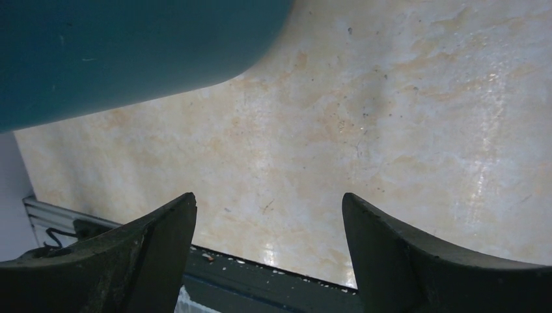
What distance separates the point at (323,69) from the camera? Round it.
about 29 cm
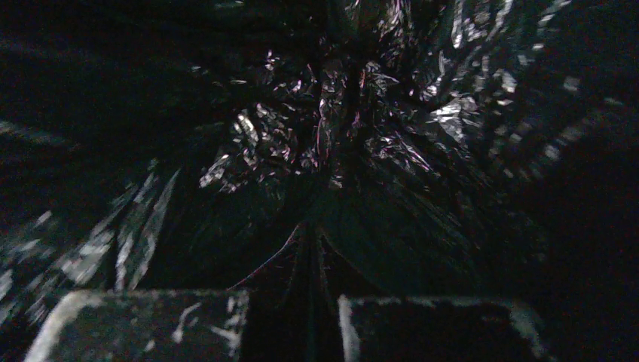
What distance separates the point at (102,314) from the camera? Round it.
about 3 cm
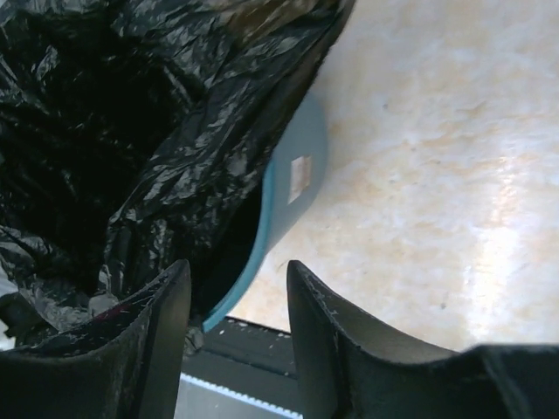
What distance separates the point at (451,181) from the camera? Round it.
about 42 cm
